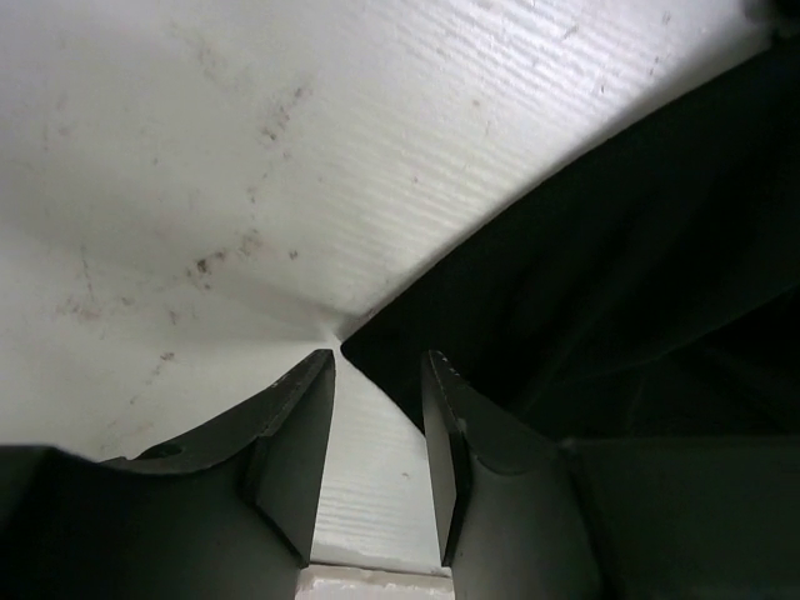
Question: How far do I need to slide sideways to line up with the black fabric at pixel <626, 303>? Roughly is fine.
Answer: Right by 9cm.

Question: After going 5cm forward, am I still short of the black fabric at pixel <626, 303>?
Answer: No.

